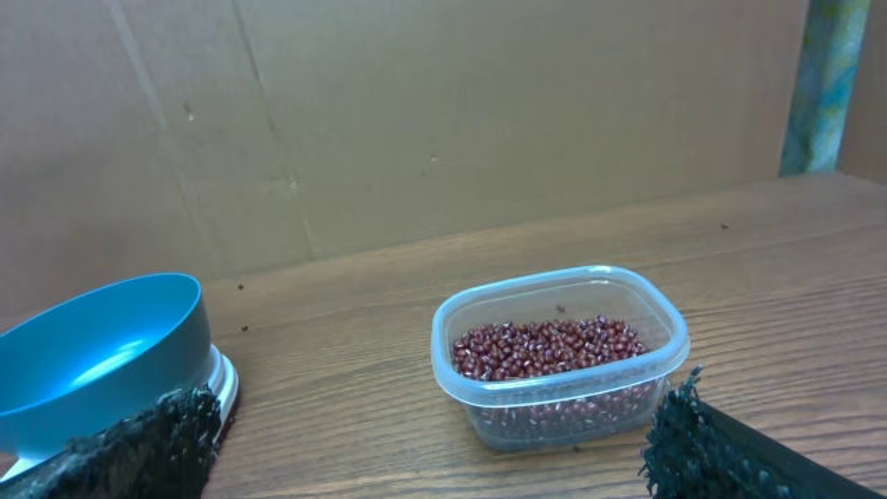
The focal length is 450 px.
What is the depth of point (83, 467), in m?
0.061
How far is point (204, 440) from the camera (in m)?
0.090
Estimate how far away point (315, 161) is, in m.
0.584
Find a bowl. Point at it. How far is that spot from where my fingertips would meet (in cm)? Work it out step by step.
Where the fingertips would meet: pixel (438, 412), depth ≈ 9.5 cm
Bowl: pixel (577, 406), depth ≈ 26.2 cm
Forward = object depth - fingertip depth = 26.2 - 9.5 = 16.7 cm
Right of the fingertips ≈ 8.1 cm
Down from the fingertips ≈ 5.8 cm
Total distance = sqrt(forward^2 + right^2 + down^2) = sqrt(16.7^2 + 8.1^2 + 5.8^2) = 19.4 cm
